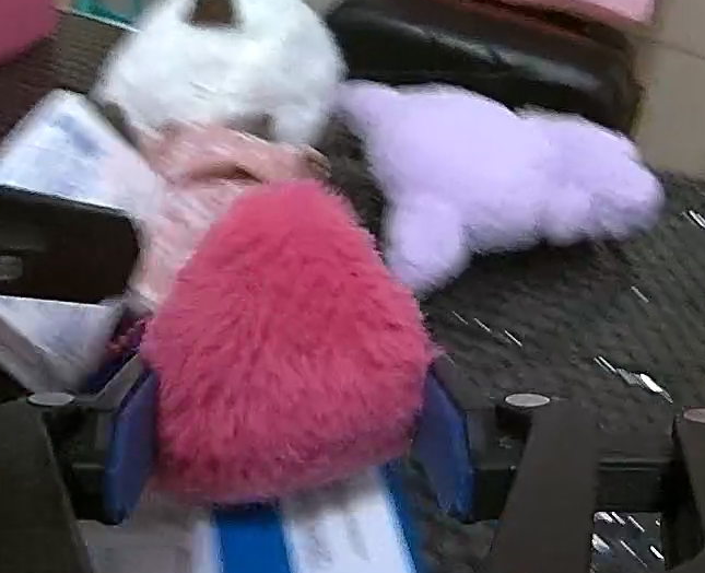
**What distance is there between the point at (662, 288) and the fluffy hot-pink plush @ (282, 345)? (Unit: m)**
roughly 0.191 metres

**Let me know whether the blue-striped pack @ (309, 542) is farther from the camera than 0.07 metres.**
Yes.

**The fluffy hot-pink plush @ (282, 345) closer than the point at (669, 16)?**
Yes.

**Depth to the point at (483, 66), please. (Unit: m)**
0.827 metres from the camera.

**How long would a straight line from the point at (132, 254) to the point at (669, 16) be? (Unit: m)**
Close to 0.964 metres.

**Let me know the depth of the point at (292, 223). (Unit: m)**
0.141 metres.

